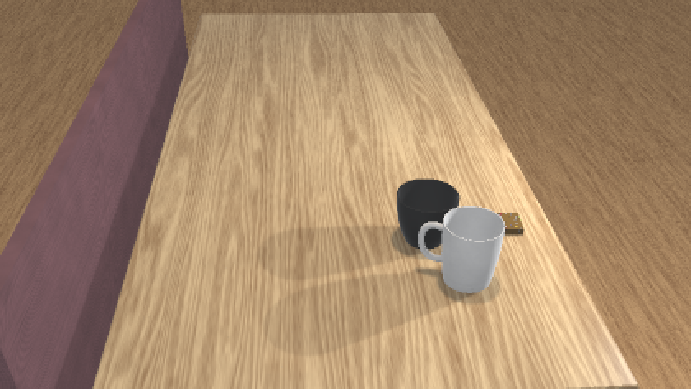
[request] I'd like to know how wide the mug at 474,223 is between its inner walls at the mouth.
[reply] about 3.4 inches
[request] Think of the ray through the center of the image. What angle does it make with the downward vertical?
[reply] about 58°
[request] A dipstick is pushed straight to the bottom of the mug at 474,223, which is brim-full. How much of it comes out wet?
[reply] about 3.6 inches
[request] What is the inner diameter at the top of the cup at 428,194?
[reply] about 3.7 inches
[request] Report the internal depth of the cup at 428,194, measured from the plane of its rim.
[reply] about 3.0 inches
